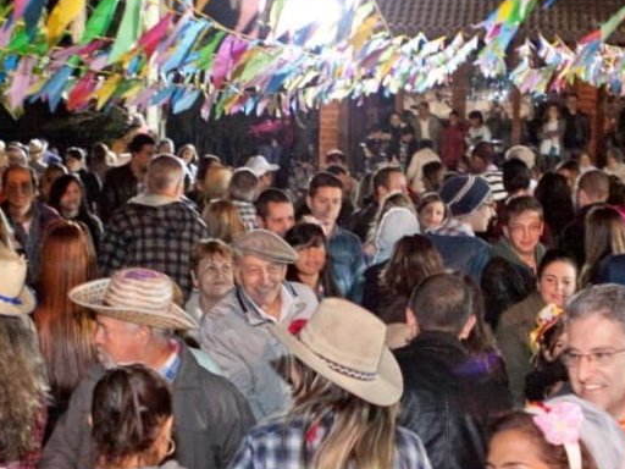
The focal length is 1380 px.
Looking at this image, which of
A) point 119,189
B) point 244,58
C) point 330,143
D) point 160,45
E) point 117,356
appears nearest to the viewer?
point 117,356

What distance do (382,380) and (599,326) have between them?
671 mm

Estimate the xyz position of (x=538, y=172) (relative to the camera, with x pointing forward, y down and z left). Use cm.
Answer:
(2005, -90, -331)

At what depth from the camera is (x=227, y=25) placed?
35.1 m

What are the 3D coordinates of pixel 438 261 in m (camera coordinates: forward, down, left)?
(6.18, 0.12, -0.57)

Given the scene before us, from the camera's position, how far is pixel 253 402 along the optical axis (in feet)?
17.3

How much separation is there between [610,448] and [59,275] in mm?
2866

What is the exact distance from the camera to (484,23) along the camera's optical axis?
5404mm

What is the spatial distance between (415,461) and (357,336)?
36cm

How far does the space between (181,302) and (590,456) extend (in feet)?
9.36

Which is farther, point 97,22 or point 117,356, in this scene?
point 97,22

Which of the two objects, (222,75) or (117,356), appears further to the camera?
(222,75)

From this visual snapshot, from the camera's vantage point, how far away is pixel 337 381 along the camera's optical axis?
3.51m

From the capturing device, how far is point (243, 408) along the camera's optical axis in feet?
14.9

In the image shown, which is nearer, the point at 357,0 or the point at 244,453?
the point at 244,453

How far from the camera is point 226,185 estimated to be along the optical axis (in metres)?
10.8

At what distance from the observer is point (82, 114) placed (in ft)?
94.0

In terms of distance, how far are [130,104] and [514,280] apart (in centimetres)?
464

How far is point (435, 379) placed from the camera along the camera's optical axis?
437cm

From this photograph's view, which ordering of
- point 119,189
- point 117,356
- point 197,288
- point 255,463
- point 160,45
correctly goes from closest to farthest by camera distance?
point 255,463, point 117,356, point 197,288, point 160,45, point 119,189

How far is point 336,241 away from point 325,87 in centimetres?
672

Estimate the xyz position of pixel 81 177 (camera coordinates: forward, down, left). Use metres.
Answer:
(12.85, -0.52, 2.11)

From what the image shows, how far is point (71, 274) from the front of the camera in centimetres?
540
